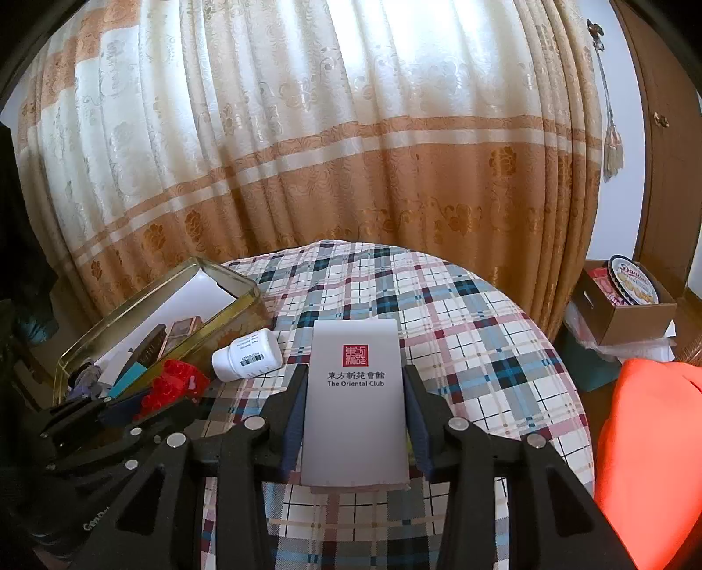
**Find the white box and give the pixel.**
(356, 399)

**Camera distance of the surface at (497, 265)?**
0.680 m.

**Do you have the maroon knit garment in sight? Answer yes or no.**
No.

